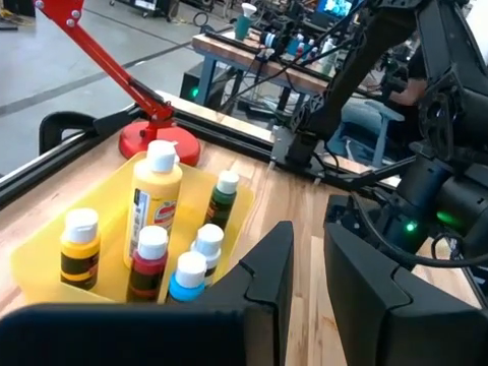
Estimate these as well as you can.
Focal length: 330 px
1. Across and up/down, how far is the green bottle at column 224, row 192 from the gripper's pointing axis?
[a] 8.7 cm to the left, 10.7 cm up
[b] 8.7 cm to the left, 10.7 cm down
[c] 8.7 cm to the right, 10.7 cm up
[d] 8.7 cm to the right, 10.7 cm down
b
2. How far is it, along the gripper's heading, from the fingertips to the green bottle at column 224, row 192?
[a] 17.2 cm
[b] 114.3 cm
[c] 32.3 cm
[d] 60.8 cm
c
